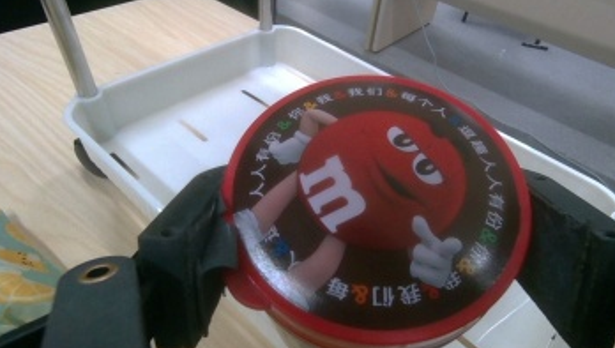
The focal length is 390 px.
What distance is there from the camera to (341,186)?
8.2 cm

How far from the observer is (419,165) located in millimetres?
84

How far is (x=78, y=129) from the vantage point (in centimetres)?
23.9

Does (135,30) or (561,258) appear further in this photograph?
(135,30)

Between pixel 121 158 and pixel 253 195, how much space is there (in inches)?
8.97

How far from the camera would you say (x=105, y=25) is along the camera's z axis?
1.600ft

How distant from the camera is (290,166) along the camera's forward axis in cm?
8.6

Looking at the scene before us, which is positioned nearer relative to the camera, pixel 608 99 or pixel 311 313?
pixel 311 313

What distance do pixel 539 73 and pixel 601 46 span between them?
58.3 centimetres

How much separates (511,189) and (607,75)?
2.29 meters

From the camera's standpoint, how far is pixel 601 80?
1755mm

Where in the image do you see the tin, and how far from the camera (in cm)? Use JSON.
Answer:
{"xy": [379, 214], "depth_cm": 7.8}

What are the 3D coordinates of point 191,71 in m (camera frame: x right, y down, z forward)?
(-0.094, -0.084, 0.315)

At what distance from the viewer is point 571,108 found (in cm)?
156.6

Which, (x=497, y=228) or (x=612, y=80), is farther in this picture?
(x=612, y=80)

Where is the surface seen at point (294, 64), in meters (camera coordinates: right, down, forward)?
(-0.012, -0.105, 0.366)

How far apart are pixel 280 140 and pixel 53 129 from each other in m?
0.34

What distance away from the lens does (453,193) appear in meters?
0.08
